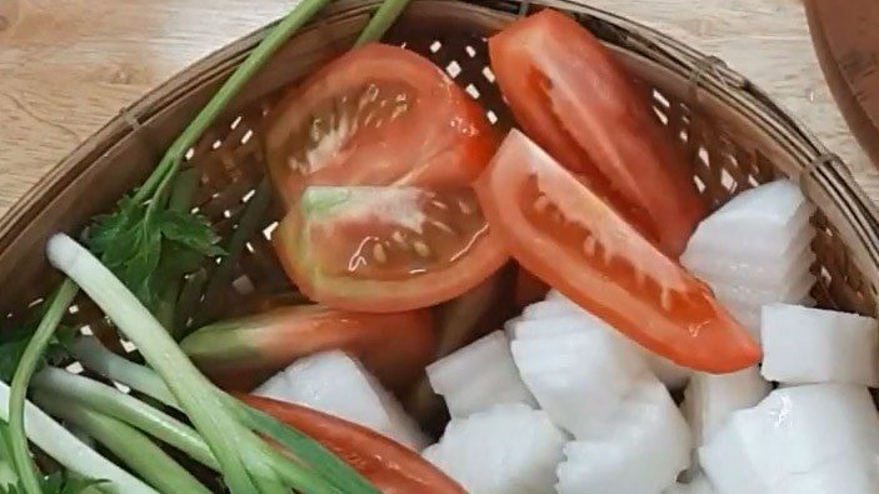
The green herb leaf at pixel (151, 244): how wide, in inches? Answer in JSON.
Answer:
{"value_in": 1.3}
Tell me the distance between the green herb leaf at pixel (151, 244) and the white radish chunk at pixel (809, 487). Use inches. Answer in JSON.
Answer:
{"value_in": 6.6}
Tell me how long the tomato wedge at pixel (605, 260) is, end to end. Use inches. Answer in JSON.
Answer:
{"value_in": 3.1}
